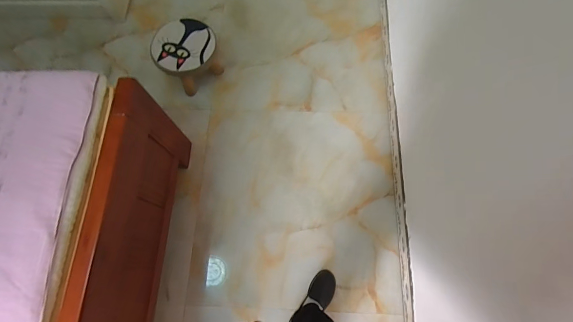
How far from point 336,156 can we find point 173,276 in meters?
0.776

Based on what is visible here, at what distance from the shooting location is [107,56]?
1.499 metres

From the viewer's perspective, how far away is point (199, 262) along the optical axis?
3.709ft

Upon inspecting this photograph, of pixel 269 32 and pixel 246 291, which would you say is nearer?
pixel 246 291

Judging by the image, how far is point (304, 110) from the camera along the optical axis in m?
1.339

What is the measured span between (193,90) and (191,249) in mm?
681

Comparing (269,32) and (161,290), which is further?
(269,32)

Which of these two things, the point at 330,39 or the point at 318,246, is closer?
the point at 318,246

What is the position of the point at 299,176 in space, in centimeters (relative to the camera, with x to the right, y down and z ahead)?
(5.3, 6.3, 123.6)

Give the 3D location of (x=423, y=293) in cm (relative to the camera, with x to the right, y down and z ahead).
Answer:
(42.6, 41.3, 94.0)

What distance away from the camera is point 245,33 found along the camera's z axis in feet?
4.848

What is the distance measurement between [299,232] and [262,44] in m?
0.883

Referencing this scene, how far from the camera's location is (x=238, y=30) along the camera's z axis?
58.61 inches

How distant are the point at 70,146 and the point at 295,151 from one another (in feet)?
2.520

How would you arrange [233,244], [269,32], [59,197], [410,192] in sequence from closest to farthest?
1. [59,197]
2. [410,192]
3. [233,244]
4. [269,32]

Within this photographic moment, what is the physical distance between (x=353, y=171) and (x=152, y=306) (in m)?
0.861

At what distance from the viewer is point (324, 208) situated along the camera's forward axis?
1.205 m

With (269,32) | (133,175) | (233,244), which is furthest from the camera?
(269,32)

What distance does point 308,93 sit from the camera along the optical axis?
53.35 inches

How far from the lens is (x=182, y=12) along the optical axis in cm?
155.3

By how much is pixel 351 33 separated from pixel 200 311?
1298mm

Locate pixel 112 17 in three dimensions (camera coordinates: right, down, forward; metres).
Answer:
(-0.878, -0.723, 1.530)

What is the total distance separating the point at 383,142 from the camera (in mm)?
1256
